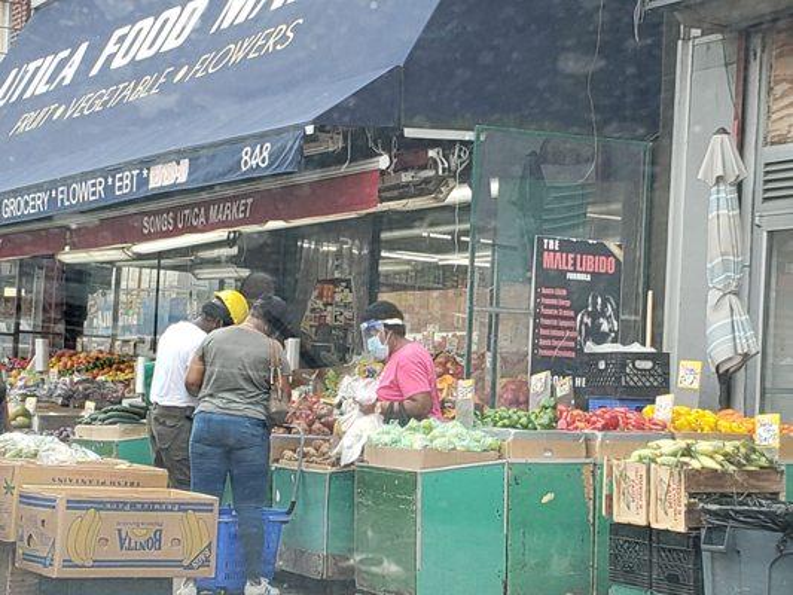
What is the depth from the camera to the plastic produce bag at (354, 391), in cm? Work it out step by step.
Edge pixels: (338, 389), (376, 389)
Actual span parallel to the image plane: about 28.8 cm
Span in the image = 376 - 338 = 38 px
Focal length: about 1450 px
Distance = focal length * actual span / span in the image = 1450 * 28.8 / 38 = 1098.9 cm
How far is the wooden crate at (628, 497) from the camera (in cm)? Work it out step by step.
Edge pixels: (630, 460), (629, 524)
Actual span parallel to the image plane: about 36.4 cm
Span in the image = sqrt((630 - 629)^2 + (524 - 460)^2) = 64 px
Distance = focal length * actual span / span in the image = 1450 * 36.4 / 64 = 824.7 cm
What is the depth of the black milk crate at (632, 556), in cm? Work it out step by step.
Edge pixels: (630, 524), (629, 586)
Actual span parallel to the image plane: about 34.9 cm
Span in the image = sqrt((630 - 629)^2 + (586 - 524)^2) = 62 px
Distance = focal length * actual span / span in the image = 1450 * 34.9 / 62 = 816.2 cm
